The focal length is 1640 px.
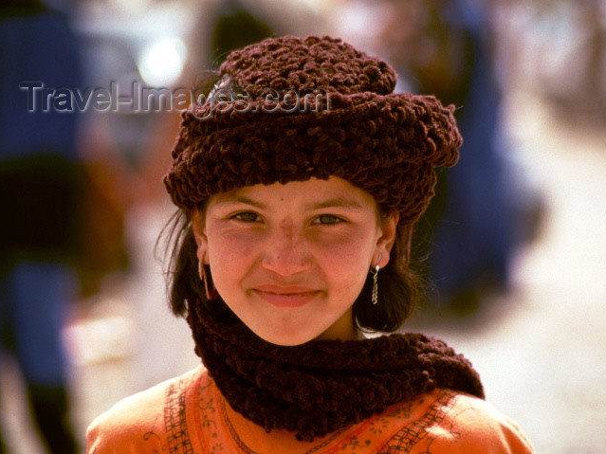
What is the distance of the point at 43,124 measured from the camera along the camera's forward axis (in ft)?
19.7

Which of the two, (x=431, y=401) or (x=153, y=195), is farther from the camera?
(x=153, y=195)

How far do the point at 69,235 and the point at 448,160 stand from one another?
118 inches

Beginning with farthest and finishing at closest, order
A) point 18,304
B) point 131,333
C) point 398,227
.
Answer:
point 131,333 → point 18,304 → point 398,227

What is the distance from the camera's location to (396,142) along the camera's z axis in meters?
3.16

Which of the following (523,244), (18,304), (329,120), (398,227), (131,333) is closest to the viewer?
(329,120)

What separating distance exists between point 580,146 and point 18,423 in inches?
681

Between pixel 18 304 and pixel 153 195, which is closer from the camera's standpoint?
pixel 18 304

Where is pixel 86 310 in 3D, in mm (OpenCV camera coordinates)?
(-1357, 524, 10275)

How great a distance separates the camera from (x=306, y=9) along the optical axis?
26.7ft

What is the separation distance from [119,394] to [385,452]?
18.2ft

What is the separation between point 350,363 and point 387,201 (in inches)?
13.7

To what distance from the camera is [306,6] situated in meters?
8.20

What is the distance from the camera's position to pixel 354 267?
3.29 metres

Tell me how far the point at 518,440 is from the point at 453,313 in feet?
25.6

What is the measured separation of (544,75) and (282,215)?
88.0 feet

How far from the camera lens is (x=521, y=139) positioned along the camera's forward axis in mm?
21997

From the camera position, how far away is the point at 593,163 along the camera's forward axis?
71.1 ft

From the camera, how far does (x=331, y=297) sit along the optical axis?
10.8 ft

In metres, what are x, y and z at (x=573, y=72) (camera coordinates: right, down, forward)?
(4.72, -2.70, 28.65)

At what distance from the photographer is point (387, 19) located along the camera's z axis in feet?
33.0

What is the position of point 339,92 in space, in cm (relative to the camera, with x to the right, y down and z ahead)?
(7, -26, 311)

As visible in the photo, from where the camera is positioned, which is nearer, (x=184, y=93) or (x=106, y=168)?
(x=184, y=93)
